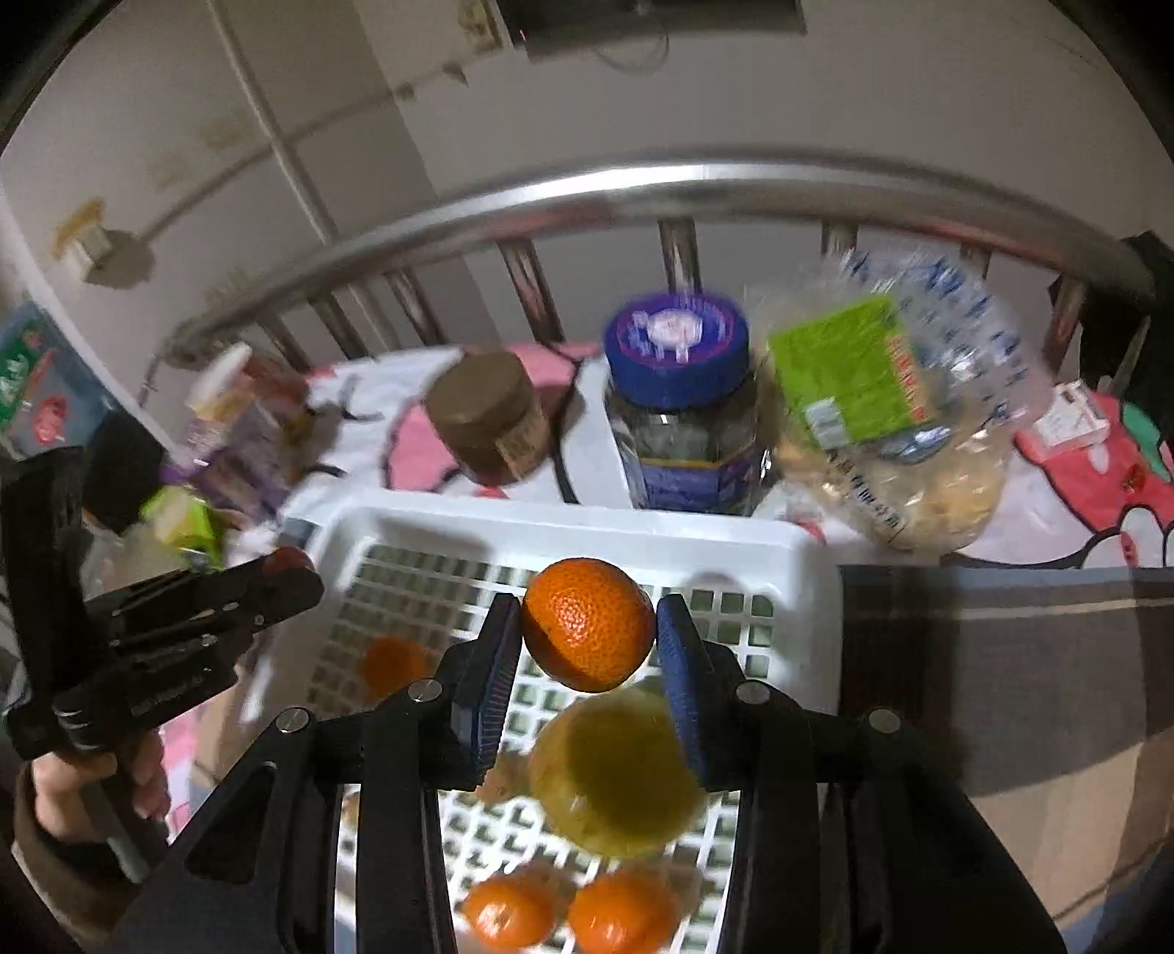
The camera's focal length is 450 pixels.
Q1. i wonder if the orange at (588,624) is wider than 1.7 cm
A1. yes

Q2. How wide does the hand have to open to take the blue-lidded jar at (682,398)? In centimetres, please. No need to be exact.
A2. 7 cm

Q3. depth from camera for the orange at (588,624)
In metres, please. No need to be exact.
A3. 0.11 m

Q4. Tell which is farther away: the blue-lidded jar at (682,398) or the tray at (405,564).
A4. the tray

